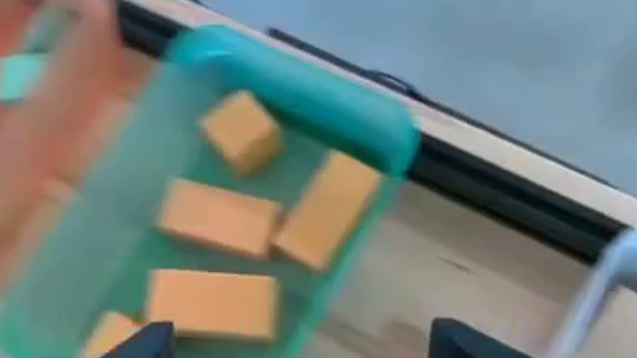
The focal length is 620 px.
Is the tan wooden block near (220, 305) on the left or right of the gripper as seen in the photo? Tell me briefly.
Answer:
My answer: left.
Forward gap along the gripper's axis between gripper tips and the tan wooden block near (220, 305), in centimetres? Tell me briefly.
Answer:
I'd say 17.5 centimeters.
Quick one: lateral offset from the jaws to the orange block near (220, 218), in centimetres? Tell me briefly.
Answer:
Roughly 2.7 centimeters left for the orange block near (220, 218).
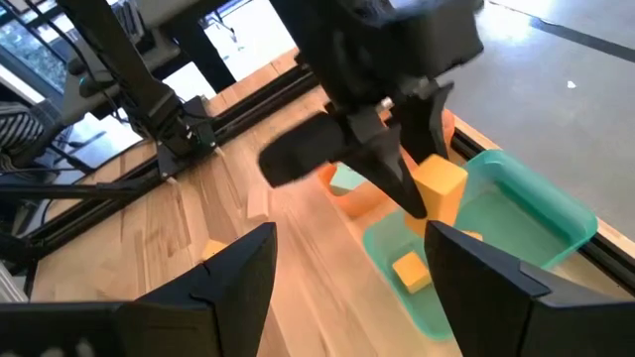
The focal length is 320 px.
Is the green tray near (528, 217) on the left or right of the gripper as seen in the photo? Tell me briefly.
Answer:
My answer: right.
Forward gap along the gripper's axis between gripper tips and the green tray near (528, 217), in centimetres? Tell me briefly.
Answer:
I'd say 23.3 centimeters.
